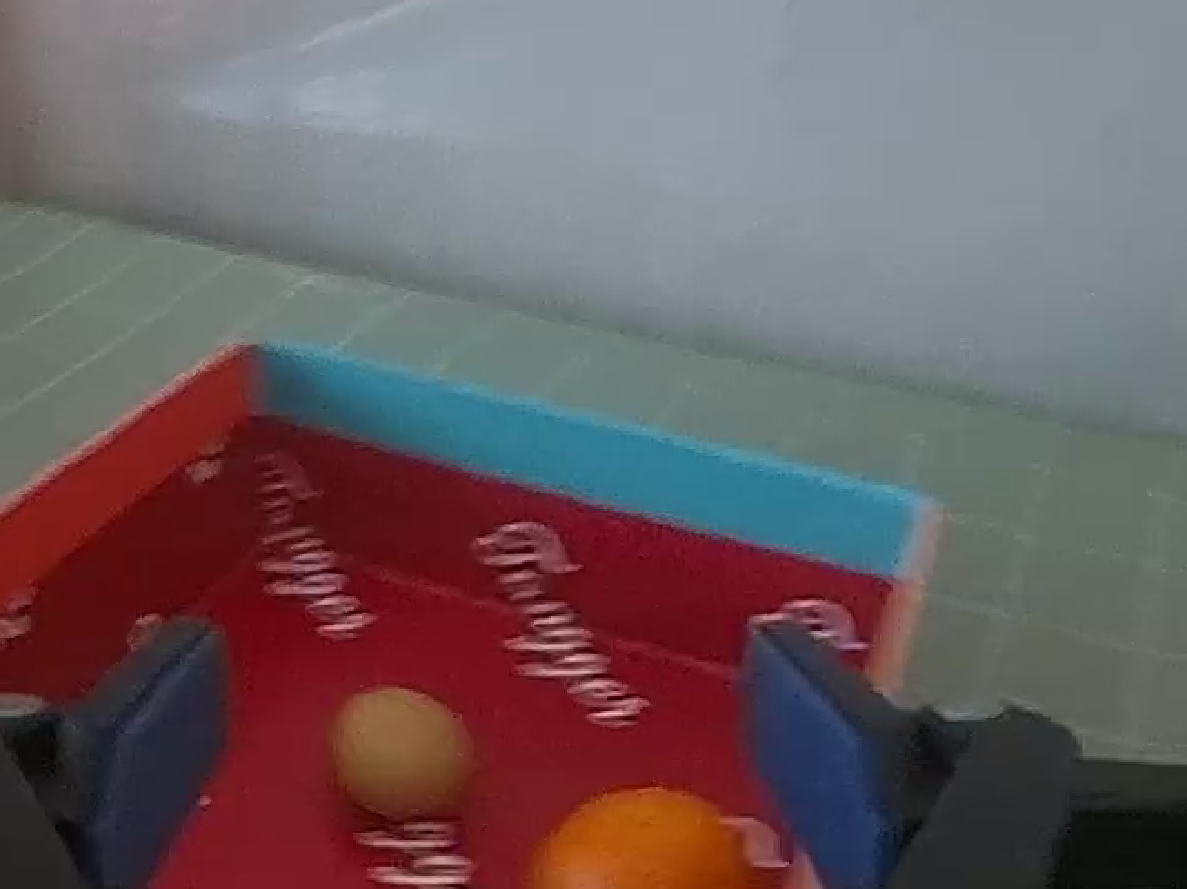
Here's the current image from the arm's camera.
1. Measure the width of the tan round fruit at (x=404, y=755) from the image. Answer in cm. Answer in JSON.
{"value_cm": 2.8}
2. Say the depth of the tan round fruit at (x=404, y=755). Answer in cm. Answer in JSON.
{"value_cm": 25.8}
